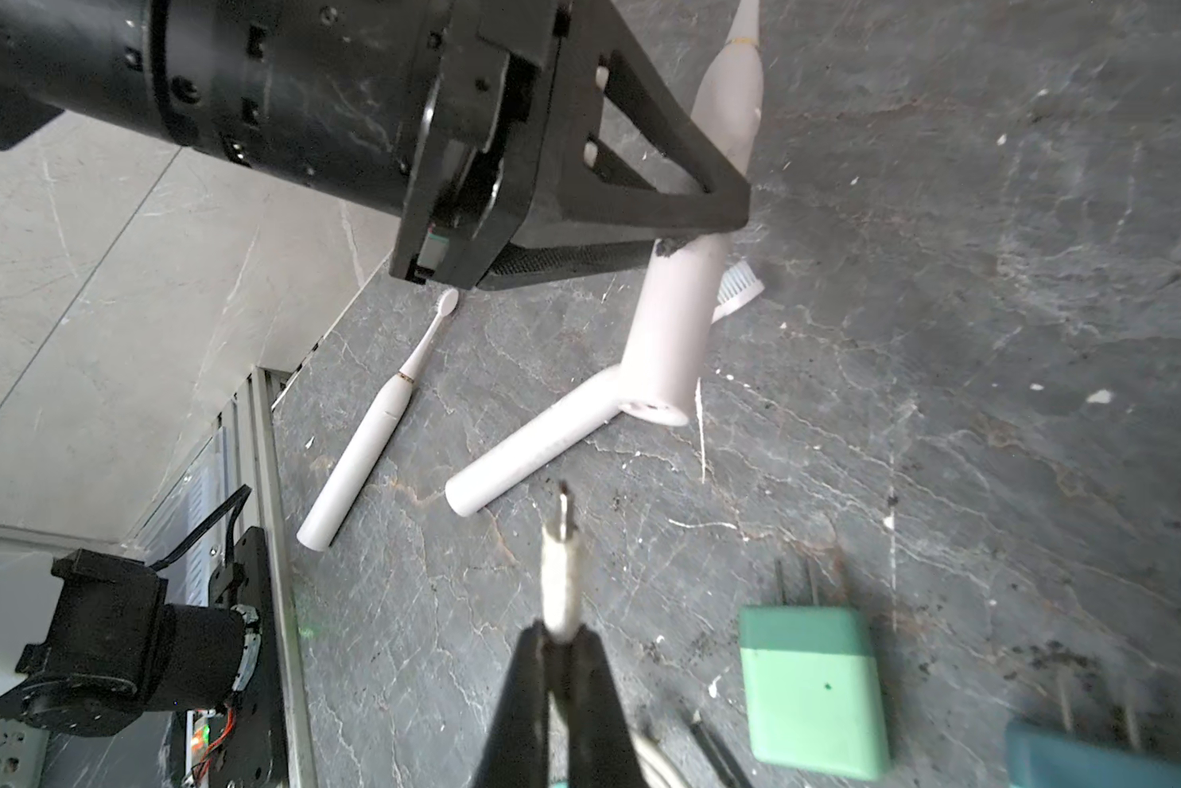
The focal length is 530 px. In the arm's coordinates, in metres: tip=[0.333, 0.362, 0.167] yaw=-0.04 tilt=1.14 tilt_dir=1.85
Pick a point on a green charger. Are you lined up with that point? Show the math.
Green charger: pixel (807, 652)
Where the gripper would land if it went straight down: (567, 655)
Error right in the image ≈ 0.013 m
Error up in the image ≈ 0.010 m
Image right, in the arm's axes = (cos(yaw), sin(yaw)) = (cos(-0.04), sin(-0.04)) = (0.999, -0.040)
Image up, in the arm's axes = (-sin(yaw), cos(yaw)) = (0.040, 0.999)
Move = error right × image right + error up × image up = 0.013 × (0.999, -0.040) + 0.010 × (0.040, 0.999) = (0.013, 0.009) m
New position = tip + move = (0.333, 0.362) + (0.013, 0.009) = (0.346, 0.371) m
Length of the move = √(0.013² + 0.009²) = 0.016 m
Lined up (within 0.02 m)? 0.016 < 0.02, so yes
